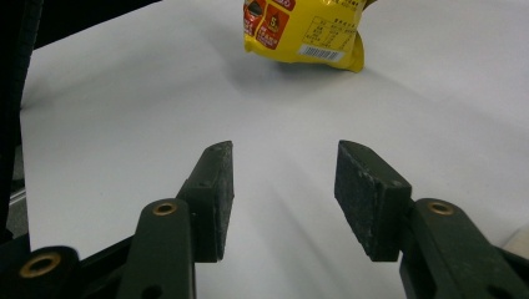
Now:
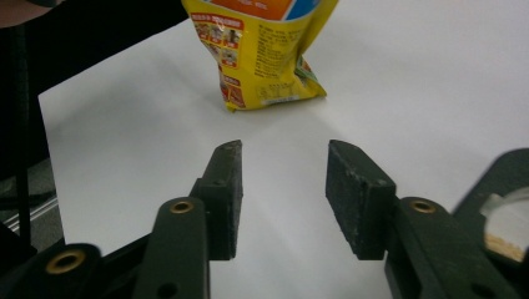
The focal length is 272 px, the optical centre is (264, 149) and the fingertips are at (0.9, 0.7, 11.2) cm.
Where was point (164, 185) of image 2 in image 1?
[157, 172]
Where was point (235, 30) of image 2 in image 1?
out of view
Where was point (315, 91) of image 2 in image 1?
[352, 60]
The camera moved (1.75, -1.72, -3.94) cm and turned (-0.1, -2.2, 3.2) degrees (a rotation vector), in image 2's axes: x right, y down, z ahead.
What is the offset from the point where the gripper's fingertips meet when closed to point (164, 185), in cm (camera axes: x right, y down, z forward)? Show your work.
Match in image 1: (157, 172)
Lens distortion: small
Corrected for the turn = (157, 172) rotated by (0.1, 2.2, -3.2) degrees = (170, 177)
Shift in y = 177 - 185 = -8 px, too small to triangulate
Estimated depth ≈ 23.7 cm
Right of the camera = (x - centre x) * depth / focal length = (164 - 264) * 23.7 / 272 = -8.7 cm
Down from the camera = (y - centre y) * depth / focal length = (185 - 149) * 23.7 / 272 = 3.1 cm
From the fingertips = (right, down, depth) - fingertips = (-8.7, 3.1, 23.7) - (0.9, 0.7, 11.2) = (-9.6, 2.4, 12.5) cm
Between the fingers? no
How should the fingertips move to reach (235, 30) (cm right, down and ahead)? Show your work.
Match in image 1: out of view, so can't triangulate
Estimated depth ≈ 20.4 cm
Right of the camera = (x - centre x) * depth / focal length = (235 - 264) * 20.4 / 272 = -2.2 cm
Down from the camera = (y - centre y) * depth / focal length = (30 - 149) * 20.4 / 272 = -8.9 cm
From the fingertips = (right, down, depth) - fingertips = (-2.2, -8.9, 20.4) - (0.9, 0.7, 11.2) = (-3.1, -9.6, 9.2) cm
Between the fingers? no
